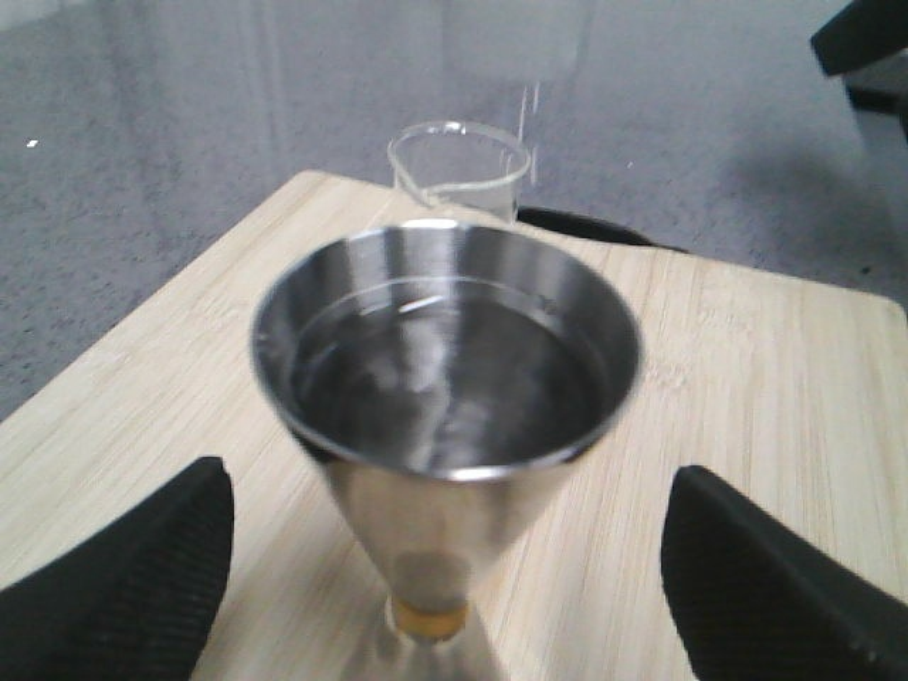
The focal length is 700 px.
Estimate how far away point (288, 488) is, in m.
0.201
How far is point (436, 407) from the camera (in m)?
0.109
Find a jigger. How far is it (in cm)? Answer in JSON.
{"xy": [446, 362], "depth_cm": 11.1}
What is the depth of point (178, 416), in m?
0.219
